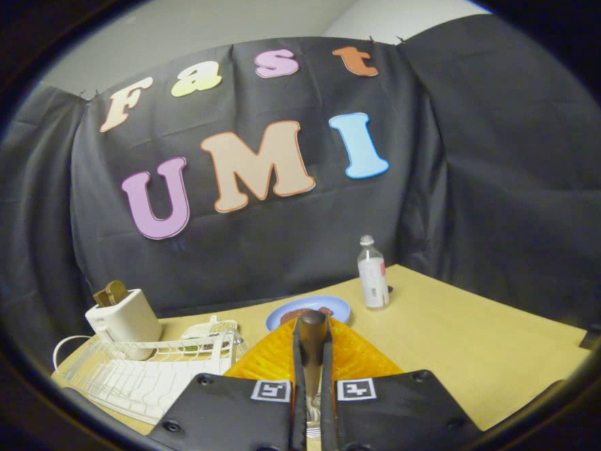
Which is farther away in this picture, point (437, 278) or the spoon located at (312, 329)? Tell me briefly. My answer is point (437, 278).
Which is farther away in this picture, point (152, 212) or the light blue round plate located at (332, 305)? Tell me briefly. My answer is point (152, 212).
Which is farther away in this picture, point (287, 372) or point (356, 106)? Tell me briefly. My answer is point (356, 106).
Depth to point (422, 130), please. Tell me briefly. Close to 30.5 inches.
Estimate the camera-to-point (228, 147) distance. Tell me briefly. Roughly 28.9 inches from the viewpoint.
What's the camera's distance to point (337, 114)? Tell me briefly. It's 31.1 inches away.
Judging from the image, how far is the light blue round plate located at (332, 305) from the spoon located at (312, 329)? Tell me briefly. approx 17.9 inches
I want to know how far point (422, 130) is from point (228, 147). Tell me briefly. My estimate is 31.2 inches.
